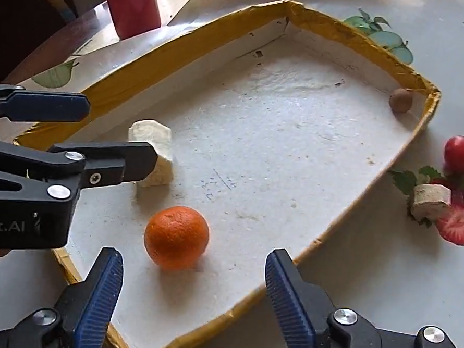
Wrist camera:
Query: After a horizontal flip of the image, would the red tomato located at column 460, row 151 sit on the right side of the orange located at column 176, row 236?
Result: No.
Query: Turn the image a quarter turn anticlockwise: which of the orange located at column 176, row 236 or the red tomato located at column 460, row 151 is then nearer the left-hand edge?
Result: The red tomato.
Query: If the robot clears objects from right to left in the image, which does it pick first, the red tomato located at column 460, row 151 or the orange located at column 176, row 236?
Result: The red tomato.
